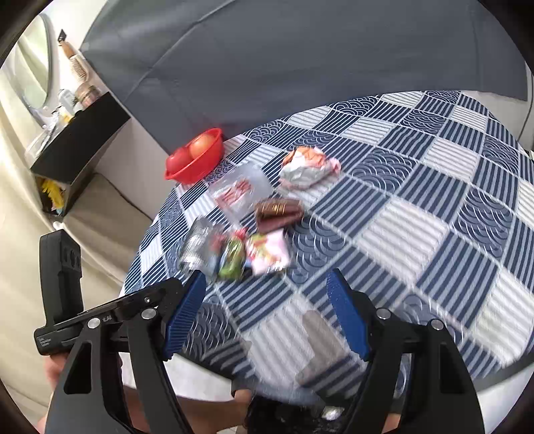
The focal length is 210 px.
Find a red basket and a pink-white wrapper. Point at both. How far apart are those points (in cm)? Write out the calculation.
Red basket: at (195, 167), depth ≈ 48.2 cm
Pink-white wrapper: at (268, 250), depth ≈ 23.9 cm
Difference in the image plane ≈ 24.7 cm
Depth difference = 48.2 - 23.9 = 24.3 cm
Total distance = sqrt(difference in the image plane^2 + depth difference^2) = sqrt(24.7^2 + 24.3^2) = 34.6 cm
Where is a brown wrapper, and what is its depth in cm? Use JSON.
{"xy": [278, 213], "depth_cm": 24.6}
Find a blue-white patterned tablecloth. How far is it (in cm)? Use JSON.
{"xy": [417, 206], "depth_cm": 19.5}
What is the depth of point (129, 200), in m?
1.073
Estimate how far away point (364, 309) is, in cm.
7.5
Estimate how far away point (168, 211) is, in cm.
51.6
